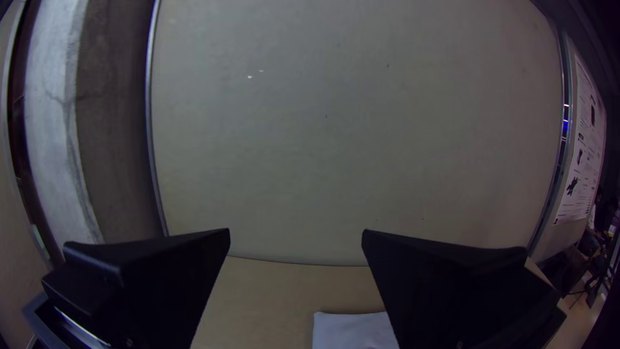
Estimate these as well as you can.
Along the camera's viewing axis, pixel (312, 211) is 55 centimeters out.
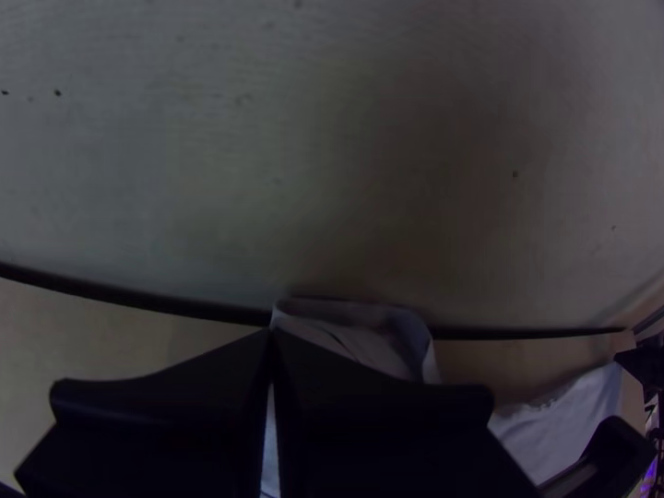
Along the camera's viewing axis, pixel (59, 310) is 14 centimeters out.
